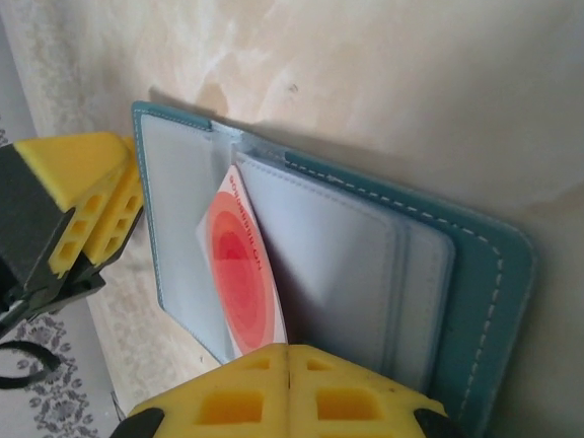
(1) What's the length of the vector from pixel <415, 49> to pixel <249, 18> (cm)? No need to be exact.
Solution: 5cm
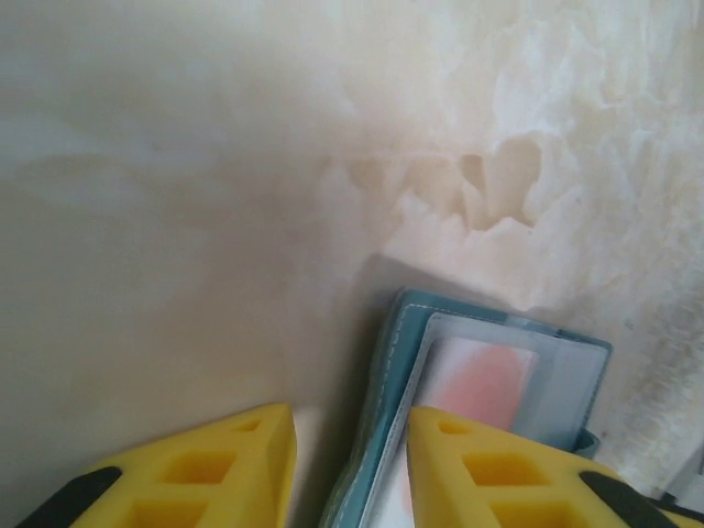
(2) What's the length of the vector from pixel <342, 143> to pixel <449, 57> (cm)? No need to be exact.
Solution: 4cm
